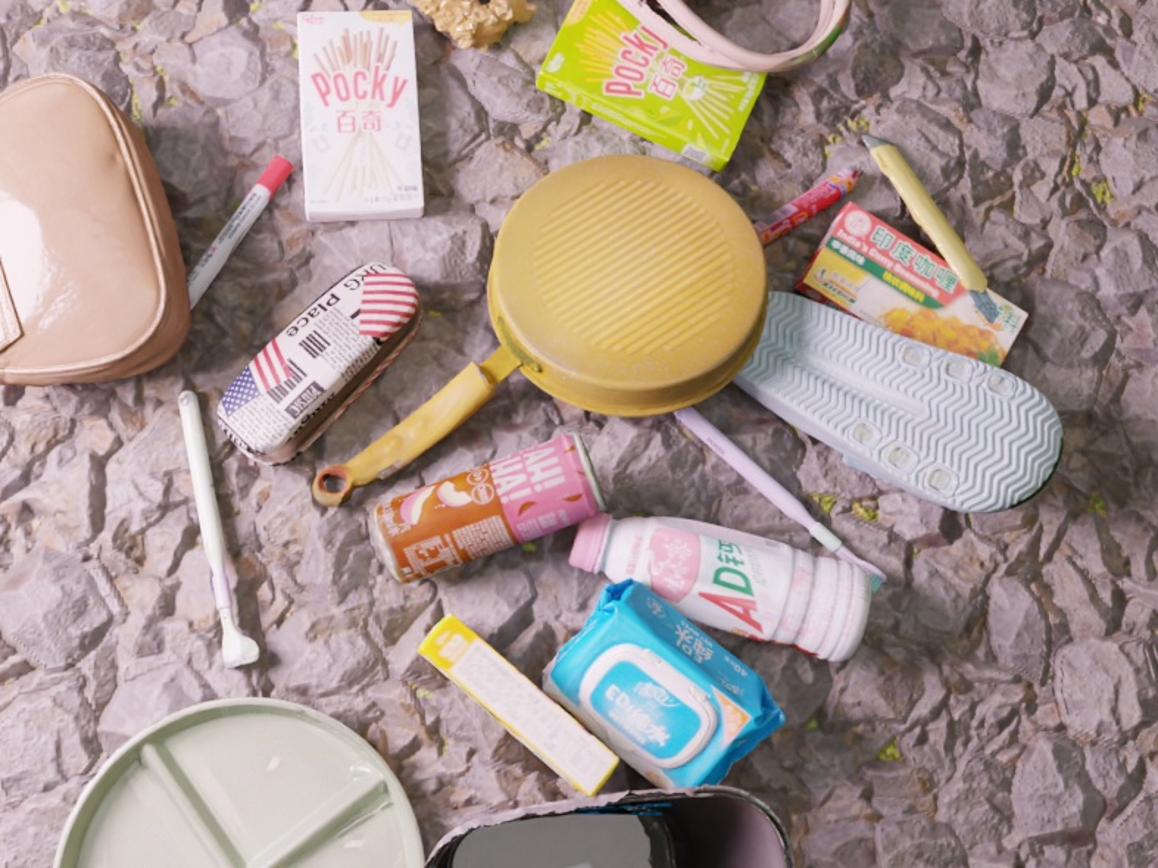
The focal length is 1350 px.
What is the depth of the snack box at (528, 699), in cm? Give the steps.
Opposite edges: (431, 630), (607, 781)
True size across the view: about 14.8 cm
Size in the image = sqrt((607 - 431)^2 + (781 - 630)^2) = 232 px
Depth = focal length * true size / size in the image = 1350 * 14.8 / 232 = 86.1 cm
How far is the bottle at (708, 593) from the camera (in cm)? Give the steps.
Opposite edges: (575, 536), (866, 622)
True size across the view: about 20.5 cm
Size in the image = sqrt((866 - 575)^2 + (622 - 536)^2) = 303 px
Depth = focal length * true size / size in the image = 1350 * 20.5 / 303 = 91.3 cm
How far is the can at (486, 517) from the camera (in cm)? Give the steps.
Opposite edges: (377, 550), (594, 470)
True size across the view: about 15.2 cm
Size in the image = sqrt((594 - 377)^2 + (550 - 470)^2) = 231 px
Depth = focal length * true size / size in the image = 1350 * 15.2 / 231 = 88.8 cm
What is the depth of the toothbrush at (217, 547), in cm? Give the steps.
Opposite edges: (192, 391), (243, 667)
True size across the view: about 18.8 cm
Size in the image = sqrt((243 - 192)^2 + (667 - 391)^2) = 281 px
Depth = focal length * true size / size in the image = 1350 * 18.8 / 281 = 90.3 cm
